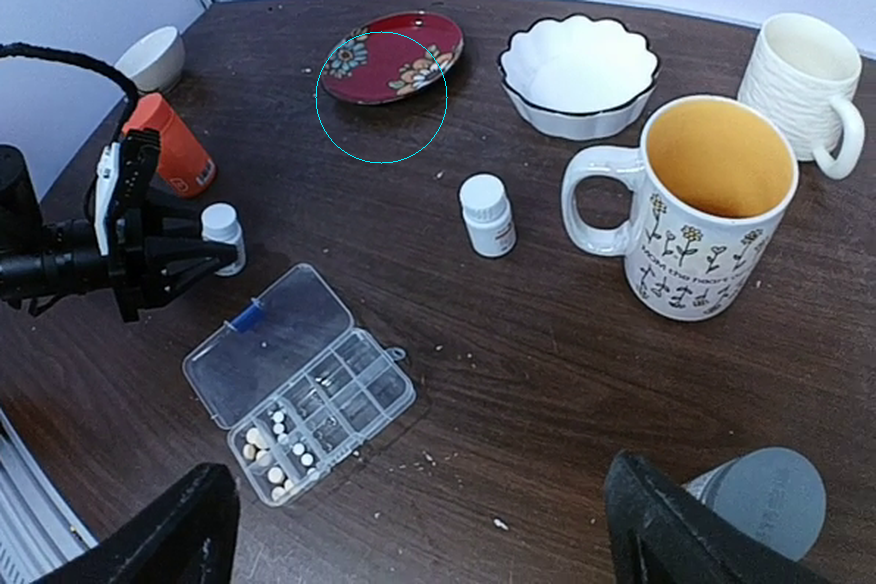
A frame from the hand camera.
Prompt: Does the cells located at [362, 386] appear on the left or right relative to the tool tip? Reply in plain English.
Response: My answer: left.

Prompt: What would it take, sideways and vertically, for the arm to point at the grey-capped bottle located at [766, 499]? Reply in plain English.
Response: Go 5.3 in to the right and 2.5 in down.

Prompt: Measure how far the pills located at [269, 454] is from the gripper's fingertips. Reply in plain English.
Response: Estimated at 10.2 in.

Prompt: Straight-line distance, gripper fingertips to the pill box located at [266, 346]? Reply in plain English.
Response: That's about 11.5 in.

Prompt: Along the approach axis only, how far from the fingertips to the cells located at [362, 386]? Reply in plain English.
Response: 7.5 in in the pointing direction.

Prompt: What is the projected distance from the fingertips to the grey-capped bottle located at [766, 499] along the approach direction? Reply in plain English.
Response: About 0.9 in.

